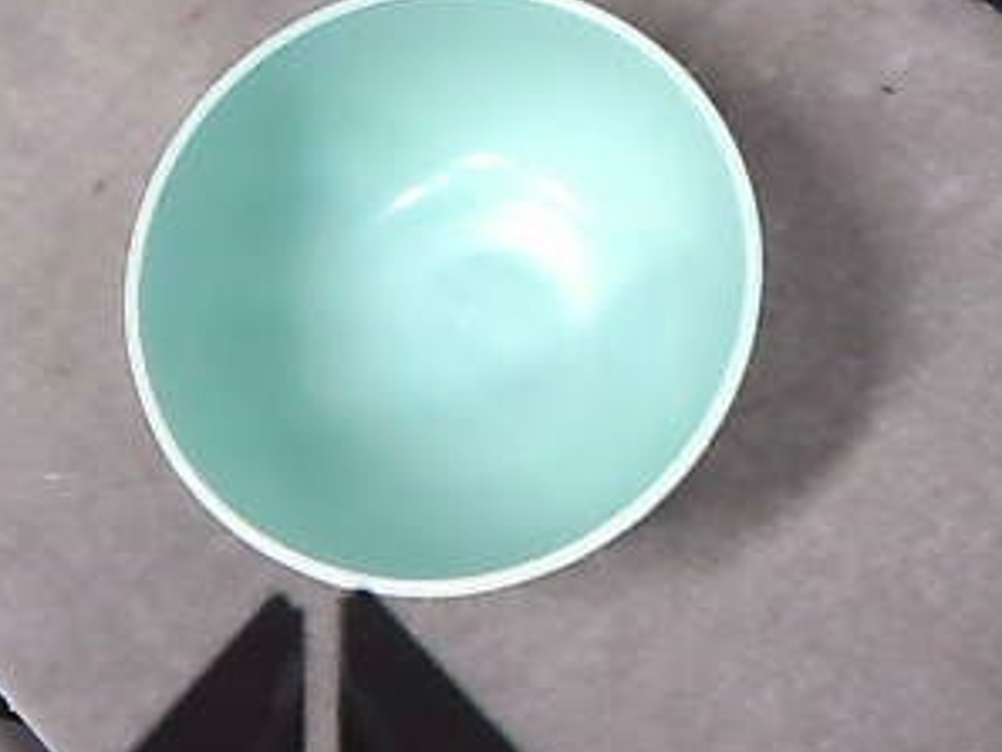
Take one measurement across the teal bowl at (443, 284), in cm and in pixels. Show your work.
Real size ≈ 11.5 cm
Opposite edges: (129, 290), (760, 290)
Size in the image = 760 - 129 = 631 px
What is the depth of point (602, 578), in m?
0.315
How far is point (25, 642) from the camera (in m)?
0.343
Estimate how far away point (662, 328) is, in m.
0.300
